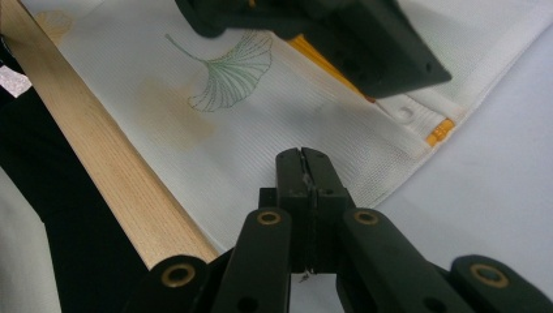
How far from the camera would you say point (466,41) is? ~12.1 cm
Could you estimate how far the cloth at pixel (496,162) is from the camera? ~10.2 cm
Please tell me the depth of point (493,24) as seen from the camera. ~12.2 cm
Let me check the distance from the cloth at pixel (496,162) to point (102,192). ~19.1 cm
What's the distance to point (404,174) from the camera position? ~10.5 cm
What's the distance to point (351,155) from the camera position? ~11.3 cm
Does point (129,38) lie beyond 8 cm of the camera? Yes
